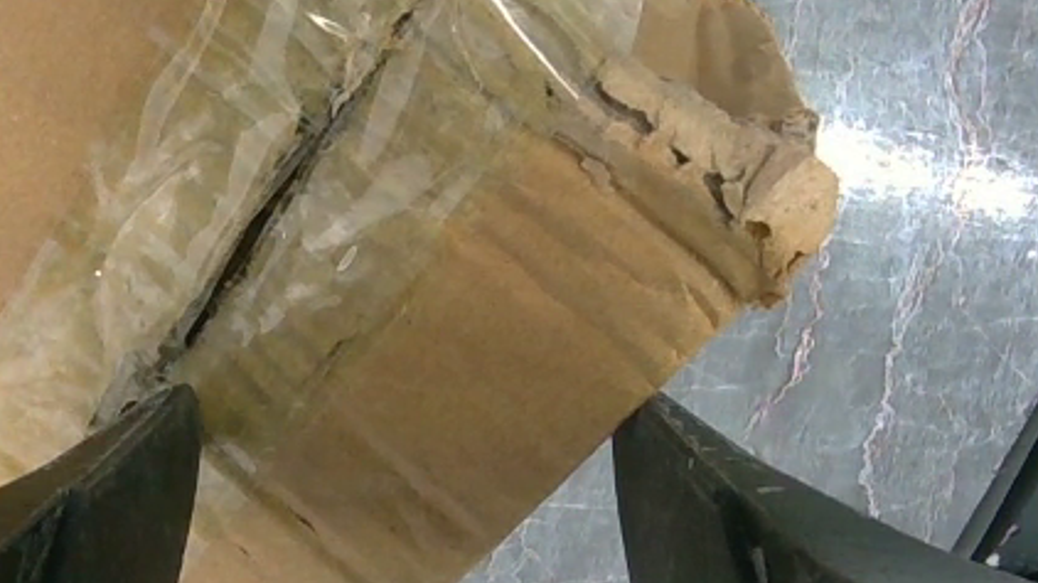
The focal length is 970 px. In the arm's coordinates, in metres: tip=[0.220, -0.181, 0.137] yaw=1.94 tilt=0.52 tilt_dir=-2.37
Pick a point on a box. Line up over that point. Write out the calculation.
Box: at (293, 99)
Where the gripper would land: (404, 402)
Offset right in the image: about -0.011 m
Offset up in the image: about 0.048 m
Image right, in the arm's axes = (cos(yaw), sin(yaw)) = (cos(1.94), sin(1.94)) = (-0.361, 0.933)
Image up, in the arm's axes = (-sin(yaw), cos(yaw)) = (-0.933, -0.361)
Move = offset right * image right + offset up * image up = -0.011 * (-0.361, 0.933) + 0.048 * (-0.933, -0.361) = (-0.041, -0.028) m
New position = tip + move = (0.220, -0.181) + (-0.041, -0.028) = (0.179, -0.209) m
Distance to move = sqrt((-0.041)^2 + (-0.028)^2) = 0.050 m
Lined up to begin with (within 0.02 m)? 0.050 >= 0.02, so no
